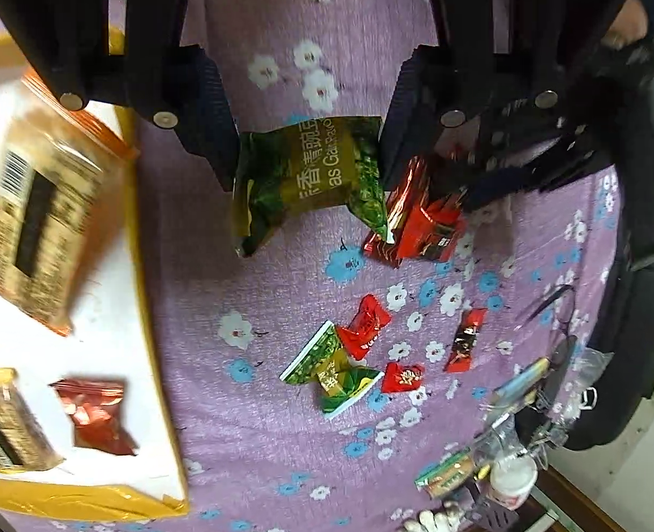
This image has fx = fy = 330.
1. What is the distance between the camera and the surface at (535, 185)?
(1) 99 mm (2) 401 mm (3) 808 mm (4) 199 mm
4
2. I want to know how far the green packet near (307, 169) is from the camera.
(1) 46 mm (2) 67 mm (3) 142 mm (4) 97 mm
4
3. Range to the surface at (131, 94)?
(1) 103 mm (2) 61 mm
2
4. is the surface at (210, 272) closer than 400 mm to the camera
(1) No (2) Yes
2
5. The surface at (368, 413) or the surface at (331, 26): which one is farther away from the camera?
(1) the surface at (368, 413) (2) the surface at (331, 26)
1
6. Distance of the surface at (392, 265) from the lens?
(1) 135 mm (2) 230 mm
2
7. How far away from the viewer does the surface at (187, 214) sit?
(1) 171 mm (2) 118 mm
1
